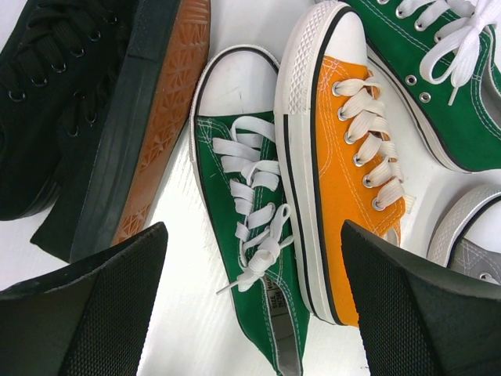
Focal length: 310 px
### With x increasing toward the image's left edge, which of the green shoe at (250, 211) or the orange shoe at (344, 148) has the larger x? Return JSON.
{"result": "the green shoe"}

### Say someone nudges the orange shoe at (344, 148) straight away from the middle of the picture. Would it slide right or left? Return JSON.
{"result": "right"}

### In which direction, rightward or leftward from the camera, would a sideways sweep of the green shoe at (250, 211) bring it into contact with the black shoe at (79, 93)? Return JSON.
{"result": "leftward"}

### If objects were handed over in order from the top of the image to the bottom, which of the black shoe at (79, 93) or the green shoe at (250, 211) would be handed over last? Return JSON.
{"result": "the green shoe"}

### If the wrist turned the camera toward the black shoe at (79, 93), would it be turning left or right? Return JSON.
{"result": "left"}

